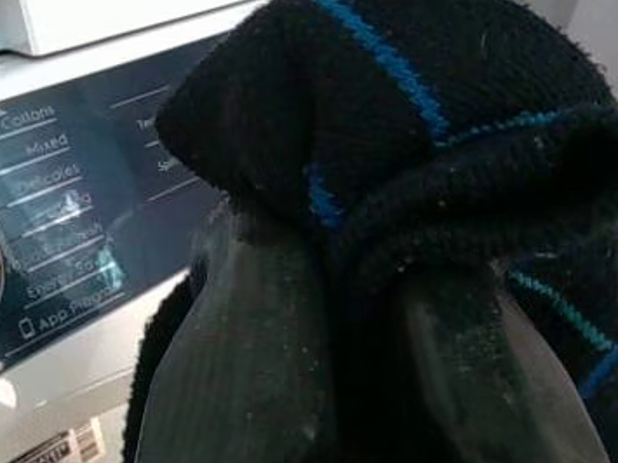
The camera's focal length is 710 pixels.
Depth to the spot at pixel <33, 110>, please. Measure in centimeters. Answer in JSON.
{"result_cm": 24.2}
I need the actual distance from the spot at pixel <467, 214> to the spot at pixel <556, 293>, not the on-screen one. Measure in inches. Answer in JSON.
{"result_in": 1.1}
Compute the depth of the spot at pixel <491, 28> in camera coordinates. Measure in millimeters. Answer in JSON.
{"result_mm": 66}
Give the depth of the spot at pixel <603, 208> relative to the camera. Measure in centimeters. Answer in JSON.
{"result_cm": 6.4}
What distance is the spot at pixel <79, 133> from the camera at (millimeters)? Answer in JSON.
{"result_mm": 255}
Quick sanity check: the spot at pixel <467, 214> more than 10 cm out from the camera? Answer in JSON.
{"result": false}
